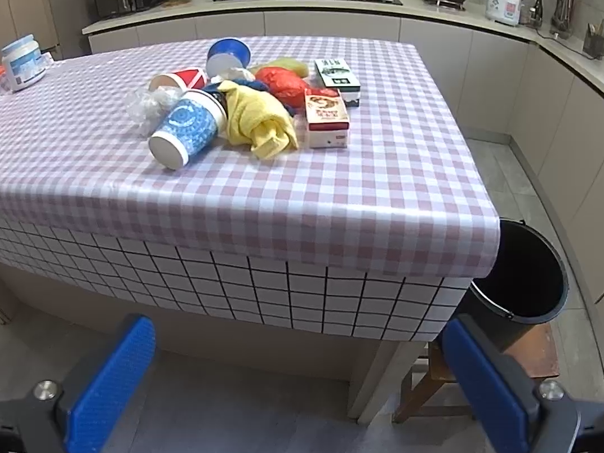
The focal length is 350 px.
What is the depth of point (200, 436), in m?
0.901
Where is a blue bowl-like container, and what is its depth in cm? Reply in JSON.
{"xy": [227, 54], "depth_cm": 54.2}
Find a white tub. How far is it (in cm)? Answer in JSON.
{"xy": [23, 62], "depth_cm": 73.5}
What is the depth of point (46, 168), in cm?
42.7
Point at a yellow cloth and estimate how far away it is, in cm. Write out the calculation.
Position in the image: (256, 119)
Edges: (226, 122), (288, 112)
Apparent span = √((288 − 226)² + (122 − 112)²) = 63 px
True span ≈ 7.8 cm
Depth = focal length × true span ÷ apparent span = 350 × 7.8 ÷ 63 = 43.3 cm
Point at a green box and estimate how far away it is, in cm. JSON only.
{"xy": [335, 72], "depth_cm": 52.1}
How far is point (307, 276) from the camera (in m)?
0.414
